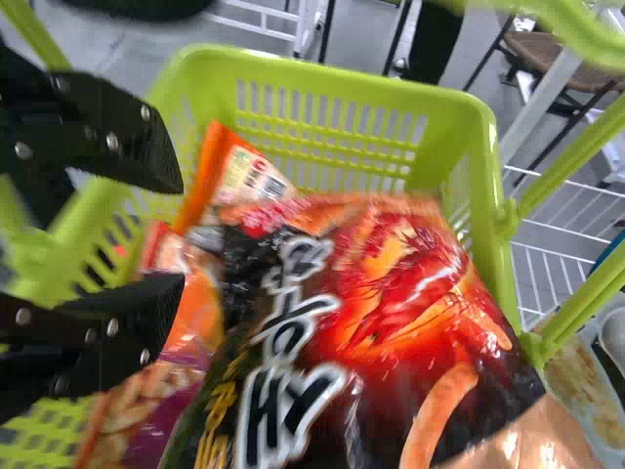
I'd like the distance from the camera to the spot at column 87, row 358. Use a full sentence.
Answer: From where the picture was taken, the spot at column 87, row 358 is about 114 mm away.
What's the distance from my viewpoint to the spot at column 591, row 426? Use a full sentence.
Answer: From the lens, the spot at column 591, row 426 is about 345 mm away.
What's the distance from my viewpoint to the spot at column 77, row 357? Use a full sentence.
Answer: The depth of the spot at column 77, row 357 is 113 mm.
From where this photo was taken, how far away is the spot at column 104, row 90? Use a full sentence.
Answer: The estimated depth of the spot at column 104, row 90 from the camera is 123 mm.
